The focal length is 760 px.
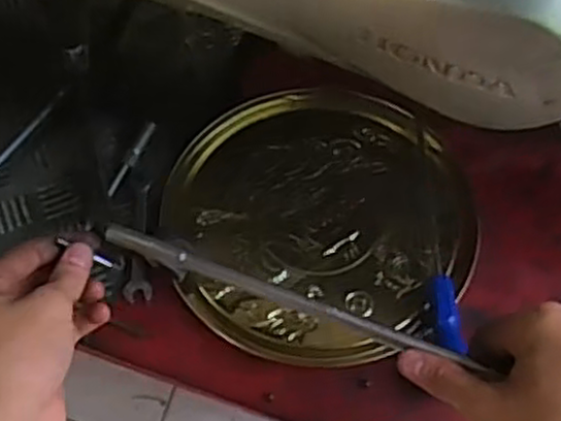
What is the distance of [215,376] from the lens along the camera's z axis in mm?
602

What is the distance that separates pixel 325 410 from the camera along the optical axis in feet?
1.904

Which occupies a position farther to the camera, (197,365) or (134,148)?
(134,148)

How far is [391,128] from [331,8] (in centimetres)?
29.4

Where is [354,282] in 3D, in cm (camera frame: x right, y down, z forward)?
(6.0, 5.8, 62.2)

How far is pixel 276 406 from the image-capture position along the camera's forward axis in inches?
23.10

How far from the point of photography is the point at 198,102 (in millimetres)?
719

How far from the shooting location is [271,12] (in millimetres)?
428

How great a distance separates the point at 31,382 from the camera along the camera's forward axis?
0.362 m

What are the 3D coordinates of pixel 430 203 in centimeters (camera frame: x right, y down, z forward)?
(12.7, -0.6, 65.1)

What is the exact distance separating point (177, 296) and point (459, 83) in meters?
0.308

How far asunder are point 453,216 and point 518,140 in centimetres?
11.7

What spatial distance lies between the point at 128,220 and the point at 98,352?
116mm

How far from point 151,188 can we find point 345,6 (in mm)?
314

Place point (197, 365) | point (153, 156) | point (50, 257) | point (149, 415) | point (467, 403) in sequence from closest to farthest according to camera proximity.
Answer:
point (467, 403)
point (50, 257)
point (197, 365)
point (153, 156)
point (149, 415)

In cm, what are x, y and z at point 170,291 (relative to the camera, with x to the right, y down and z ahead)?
(-9.0, 6.7, 62.3)

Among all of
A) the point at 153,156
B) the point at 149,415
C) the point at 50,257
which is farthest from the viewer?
the point at 149,415

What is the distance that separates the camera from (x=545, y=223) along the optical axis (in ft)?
2.152

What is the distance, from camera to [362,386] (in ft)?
1.903

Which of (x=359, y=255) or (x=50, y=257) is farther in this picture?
(x=359, y=255)

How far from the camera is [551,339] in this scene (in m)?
0.360

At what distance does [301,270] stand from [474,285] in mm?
141

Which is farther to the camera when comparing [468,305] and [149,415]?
[149,415]
